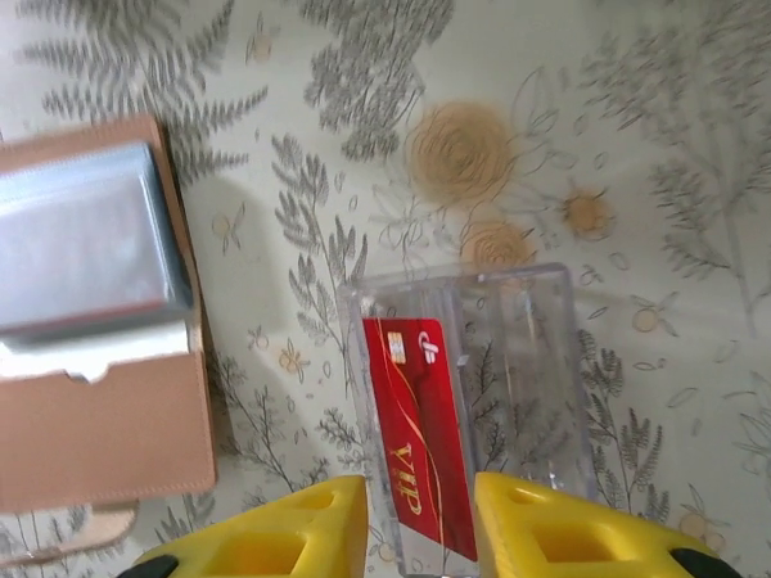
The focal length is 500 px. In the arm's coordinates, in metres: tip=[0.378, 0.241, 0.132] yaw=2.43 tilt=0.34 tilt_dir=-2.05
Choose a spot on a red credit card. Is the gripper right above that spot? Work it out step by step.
Red credit card: pixel (406, 346)
Spot straight below the gripper: (435, 390)
Offset right in the image: about -0.011 m
Offset up in the image: about 0.013 m
Image right, in the arm's axes = (cos(yaw), sin(yaw)) = (cos(2.43), sin(2.43)) = (-0.757, 0.653)
Image up, in the arm's axes = (-sin(yaw), cos(yaw)) = (-0.653, -0.757)
Move = offset right * image right + offset up * image up = -0.011 * (-0.757, 0.653) + 0.013 * (-0.653, -0.757) = (0.000, -0.017) m
New position = tip + move = (0.378, 0.241) + (0.000, -0.017) = (0.378, 0.224) m
Length of the move = sqrt(0.000^2 + (-0.017)^2) = 0.017 m
Lined up (within 0.02 m)? 0.017 < 0.02, so yes
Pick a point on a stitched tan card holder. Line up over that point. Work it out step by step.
Stitched tan card holder: pixel (126, 436)
Spot straight below the gripper: (435, 390)
Offset right in the image: about -0.133 m
Offset up in the image: about -0.031 m
Image right, in the arm's axes = (cos(yaw), sin(yaw)) = (cos(2.43), sin(2.43)) = (-0.757, 0.653)
Image up, in the arm's axes = (-sin(yaw), cos(yaw)) = (-0.653, -0.757)
Move = offset right * image right + offset up * image up = -0.133 * (-0.757, 0.653) + (-0.031) * (-0.653, -0.757) = (0.121, -0.063) m
New position = tip + move = (0.378, 0.241) + (0.121, -0.063) = (0.499, 0.178) m
Length of the move = sqrt(0.121^2 + (-0.063)^2) = 0.136 m
Already lined up (within 0.02 m)? 0.136 >= 0.02, so no
